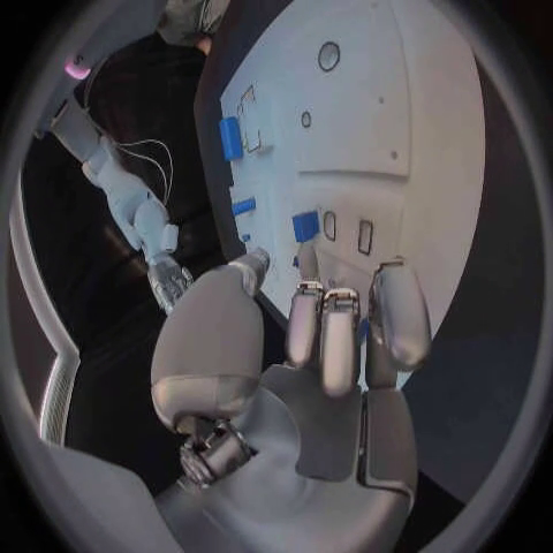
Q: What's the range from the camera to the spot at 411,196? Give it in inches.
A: 3.0 inches
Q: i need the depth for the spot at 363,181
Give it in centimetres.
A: 10.3 centimetres
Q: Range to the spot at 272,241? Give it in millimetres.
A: 259 millimetres
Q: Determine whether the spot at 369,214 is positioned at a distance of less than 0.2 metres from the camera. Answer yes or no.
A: yes
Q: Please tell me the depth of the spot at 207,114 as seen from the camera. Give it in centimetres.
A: 30.8 centimetres
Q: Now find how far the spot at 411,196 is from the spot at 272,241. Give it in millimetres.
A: 208 millimetres
